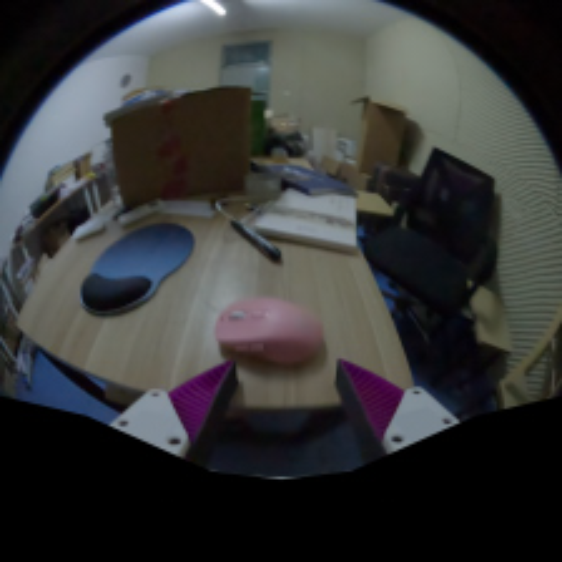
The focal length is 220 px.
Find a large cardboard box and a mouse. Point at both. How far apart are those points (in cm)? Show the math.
Large cardboard box: pixel (382, 126), depth ≈ 146.0 cm
Mouse: pixel (277, 329), depth ≈ 19.4 cm
Difference in the image plane ≈ 171.7 cm
Depth difference = 146.0 - 19.4 = 126.6 cm
Distance = sqrt(difference in the image plane^2 + depth difference^2) = sqrt(171.7^2 + 126.6^2) = 213.3 cm
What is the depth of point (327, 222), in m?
0.399
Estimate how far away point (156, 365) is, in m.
0.192
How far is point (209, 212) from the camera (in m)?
0.462
